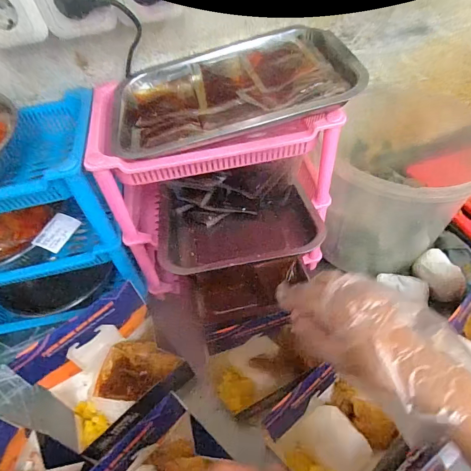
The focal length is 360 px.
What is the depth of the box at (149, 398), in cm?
49.1
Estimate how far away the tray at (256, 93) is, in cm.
47.1
